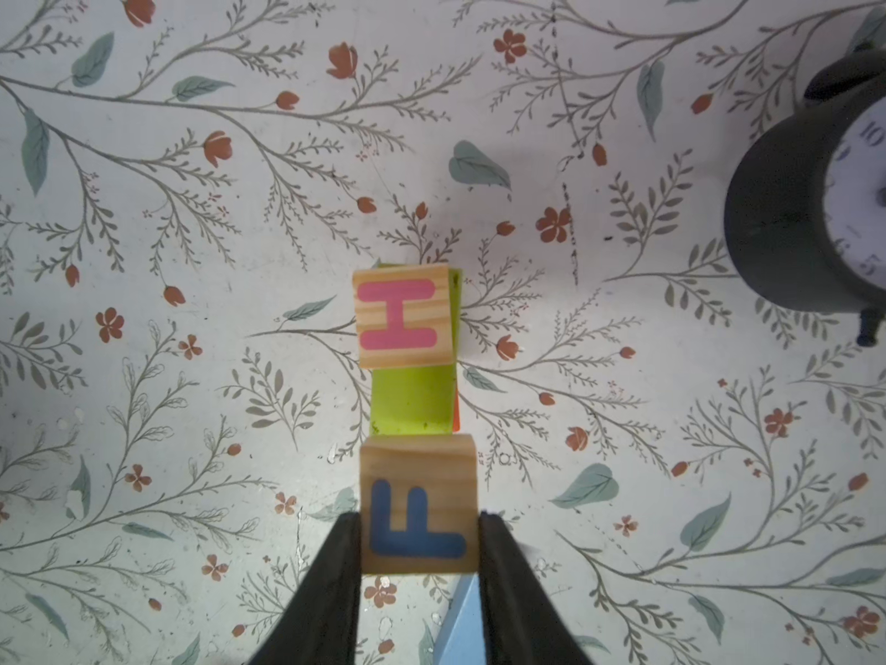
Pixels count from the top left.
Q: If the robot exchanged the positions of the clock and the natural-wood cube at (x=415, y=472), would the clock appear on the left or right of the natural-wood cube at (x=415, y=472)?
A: left
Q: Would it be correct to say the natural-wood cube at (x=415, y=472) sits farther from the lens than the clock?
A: no
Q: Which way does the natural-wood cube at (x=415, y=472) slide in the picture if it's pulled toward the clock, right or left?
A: right
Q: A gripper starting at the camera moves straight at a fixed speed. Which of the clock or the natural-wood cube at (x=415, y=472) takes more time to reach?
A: the clock
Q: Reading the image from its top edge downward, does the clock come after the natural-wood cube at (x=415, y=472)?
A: no
